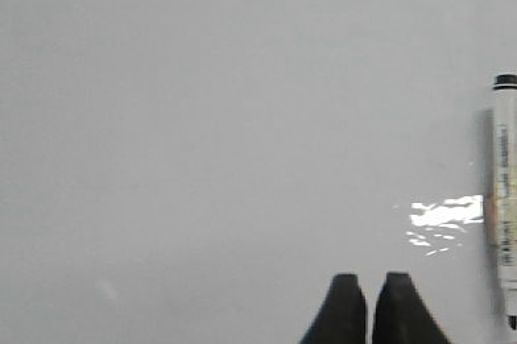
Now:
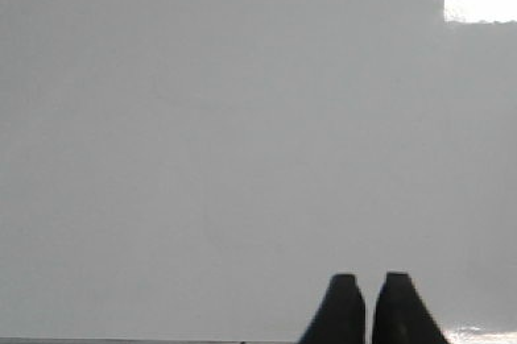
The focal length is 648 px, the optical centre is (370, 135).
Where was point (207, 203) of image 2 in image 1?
[164, 281]
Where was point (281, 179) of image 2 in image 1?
[228, 244]
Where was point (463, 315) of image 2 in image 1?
hidden
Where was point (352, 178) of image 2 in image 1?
[293, 229]
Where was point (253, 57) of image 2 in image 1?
[174, 127]
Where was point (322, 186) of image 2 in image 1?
[267, 242]
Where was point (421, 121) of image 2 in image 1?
[346, 160]
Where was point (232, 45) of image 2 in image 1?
[150, 119]
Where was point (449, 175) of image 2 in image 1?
[381, 208]
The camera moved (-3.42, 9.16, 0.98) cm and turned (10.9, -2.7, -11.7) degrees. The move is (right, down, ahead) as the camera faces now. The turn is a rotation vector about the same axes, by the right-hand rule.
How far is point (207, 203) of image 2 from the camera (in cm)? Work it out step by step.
Same point in image 1: (164, 281)
Lens distortion: small
Without the rotation = (164, 281) rotated by (-10.9, 2.7, 11.7) degrees = (147, 369)
Shift in y = 369 − 203 = 166 px
Pixels from centre = 369 − 135 = 234 px
Depth = (focal length × move down − pixels from centre × move ahead) ÷ shift = (648 × 9.16 − 234 × 0.98) ÷ 166 = (5935.68 − 229.32) ÷ 166 = 5706.36 ÷ 166 = 34.4 cm
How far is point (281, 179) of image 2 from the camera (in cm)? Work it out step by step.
Same point in image 1: (228, 244)
Lens distortion: small
Without the rotation = (228, 244) rotated by (-10.9, 2.7, 11.7) degrees = (221, 344)
Shift in y = 344 − 179 = 165 px
Pixels from centre = 344 − 135 = 209 px
Depth = (focal length × move down − pixels from centre × move ahead) ÷ shift = (648 × 9.16 − 209 × 0.98) ÷ 165 = (5935.68 − 204.82) ÷ 165 = 5730.86 ÷ 165 = 34.7 cm
